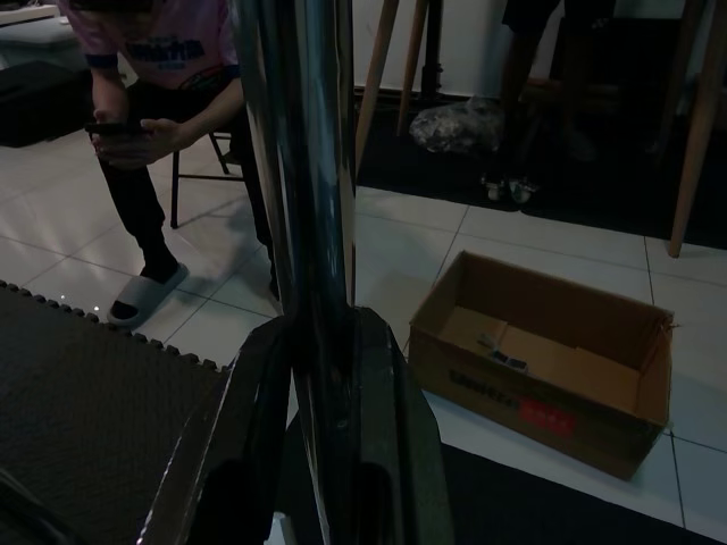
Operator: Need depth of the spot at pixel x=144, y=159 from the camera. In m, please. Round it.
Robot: 0.82 meters
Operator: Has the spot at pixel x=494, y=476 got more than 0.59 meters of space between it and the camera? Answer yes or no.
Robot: yes
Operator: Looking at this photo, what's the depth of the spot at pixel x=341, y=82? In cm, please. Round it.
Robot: 8 centimeters
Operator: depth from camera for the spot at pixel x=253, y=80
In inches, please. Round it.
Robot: 3 inches
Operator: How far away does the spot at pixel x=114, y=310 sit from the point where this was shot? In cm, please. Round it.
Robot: 107 centimeters
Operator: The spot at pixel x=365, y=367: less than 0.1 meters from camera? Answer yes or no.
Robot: yes
